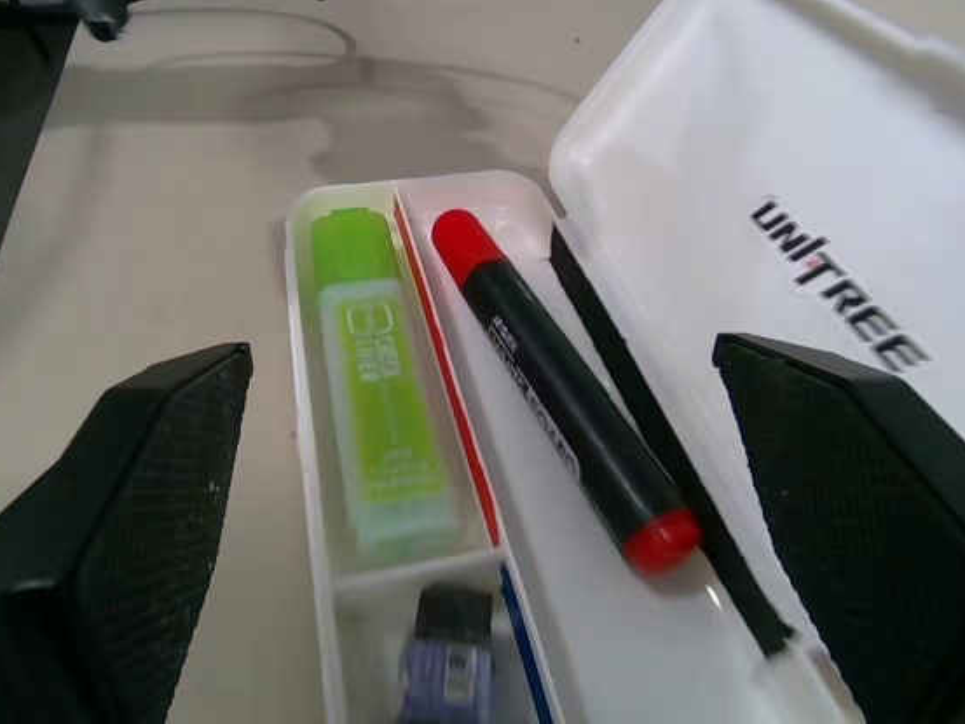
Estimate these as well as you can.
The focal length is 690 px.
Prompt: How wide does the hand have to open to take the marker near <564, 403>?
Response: Best guess: 18 mm.

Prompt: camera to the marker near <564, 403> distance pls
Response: Estimated at 176 mm.

